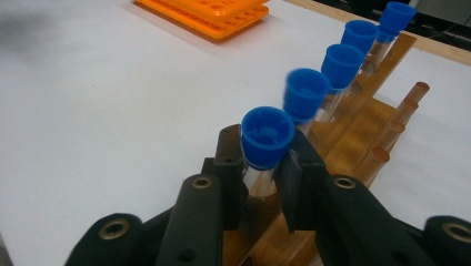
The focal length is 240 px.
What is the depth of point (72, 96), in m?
0.27
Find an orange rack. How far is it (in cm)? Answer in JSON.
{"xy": [218, 18], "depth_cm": 31.5}
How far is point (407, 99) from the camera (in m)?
0.17
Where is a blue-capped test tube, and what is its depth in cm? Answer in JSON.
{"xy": [267, 123], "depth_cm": 8.8}
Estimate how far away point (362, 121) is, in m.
0.23
